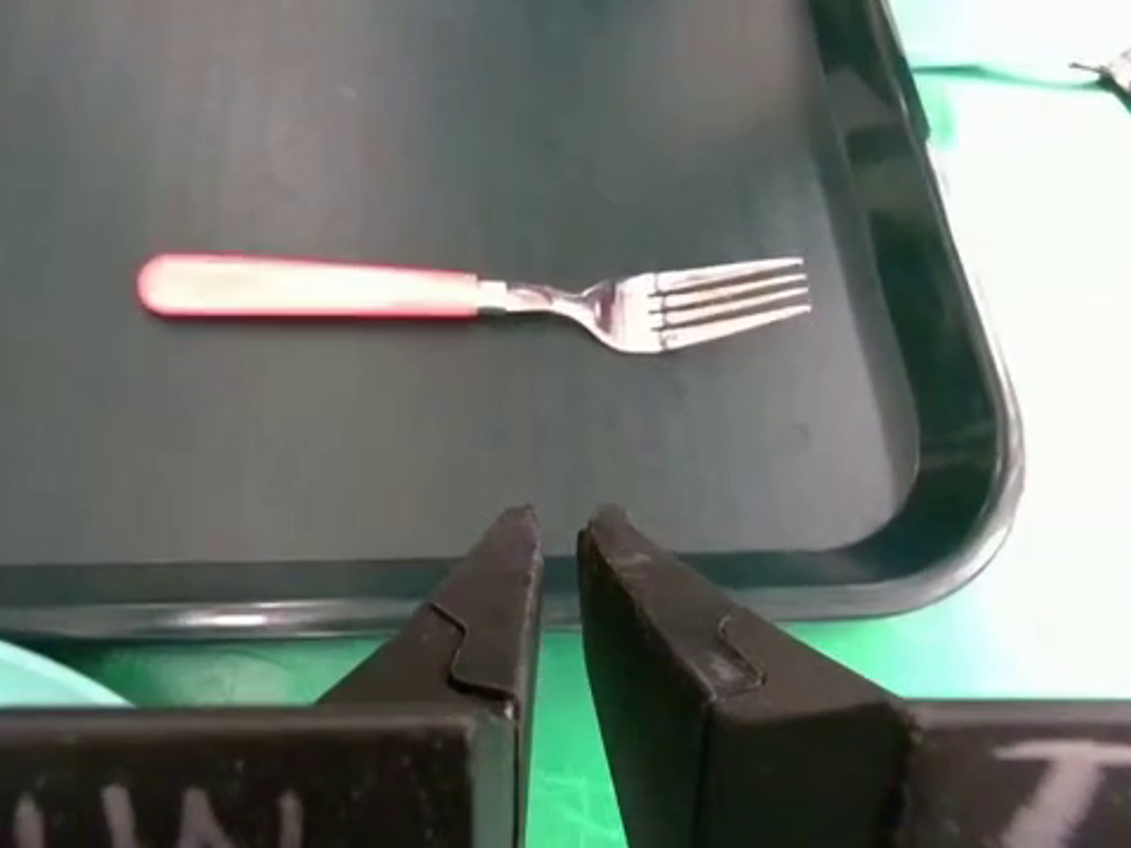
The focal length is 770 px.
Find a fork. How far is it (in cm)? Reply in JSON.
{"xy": [460, 290], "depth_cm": 23.1}
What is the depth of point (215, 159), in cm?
24.5
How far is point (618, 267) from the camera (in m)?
0.252
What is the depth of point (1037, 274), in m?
0.281
